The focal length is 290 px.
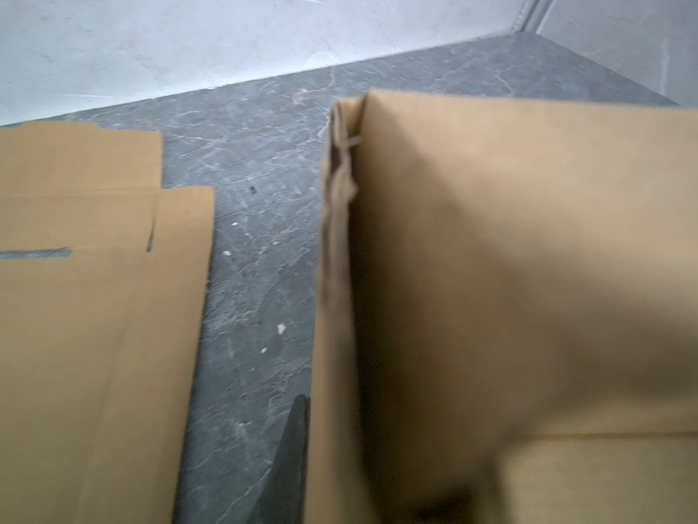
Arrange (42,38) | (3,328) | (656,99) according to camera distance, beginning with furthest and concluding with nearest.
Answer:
1. (656,99)
2. (42,38)
3. (3,328)

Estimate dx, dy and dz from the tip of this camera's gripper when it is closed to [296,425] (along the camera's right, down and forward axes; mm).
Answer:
(-5, -4, -13)

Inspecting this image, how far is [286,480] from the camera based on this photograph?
6.6cm

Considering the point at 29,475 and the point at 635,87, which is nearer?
the point at 29,475

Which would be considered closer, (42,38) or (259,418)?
(259,418)

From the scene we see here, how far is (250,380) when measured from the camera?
0.549ft

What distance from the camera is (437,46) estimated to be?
1.520ft

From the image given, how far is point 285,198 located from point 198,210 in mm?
71

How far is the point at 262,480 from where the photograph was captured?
0.475 ft

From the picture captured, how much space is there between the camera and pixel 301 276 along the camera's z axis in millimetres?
209

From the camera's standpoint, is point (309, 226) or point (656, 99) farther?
point (656, 99)

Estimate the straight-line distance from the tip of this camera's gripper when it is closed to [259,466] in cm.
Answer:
8.0

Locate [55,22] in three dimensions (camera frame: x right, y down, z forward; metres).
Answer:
(-0.279, -0.212, 0.240)

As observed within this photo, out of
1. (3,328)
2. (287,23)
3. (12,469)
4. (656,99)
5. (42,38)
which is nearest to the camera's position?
(12,469)

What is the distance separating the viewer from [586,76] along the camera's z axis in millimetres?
469

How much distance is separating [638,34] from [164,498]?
0.782 meters

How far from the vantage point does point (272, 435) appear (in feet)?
0.511

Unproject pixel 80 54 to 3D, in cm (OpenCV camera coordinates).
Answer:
(-27.6, -19.8, 26.4)

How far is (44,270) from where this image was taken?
0.177m

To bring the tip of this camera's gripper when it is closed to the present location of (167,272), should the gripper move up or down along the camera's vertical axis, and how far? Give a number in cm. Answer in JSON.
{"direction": "up", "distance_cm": 4.0}

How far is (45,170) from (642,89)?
0.742 meters

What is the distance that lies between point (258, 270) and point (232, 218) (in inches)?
2.07

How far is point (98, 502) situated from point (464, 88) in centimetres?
49.5

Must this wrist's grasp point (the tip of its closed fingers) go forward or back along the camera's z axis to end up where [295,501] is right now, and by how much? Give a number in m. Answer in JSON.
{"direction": "back", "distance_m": 0.033}

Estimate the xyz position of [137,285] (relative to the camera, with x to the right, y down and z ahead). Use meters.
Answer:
(-0.141, 0.014, 0.182)

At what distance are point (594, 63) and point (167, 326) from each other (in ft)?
2.271

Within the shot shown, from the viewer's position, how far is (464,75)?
41.9 cm
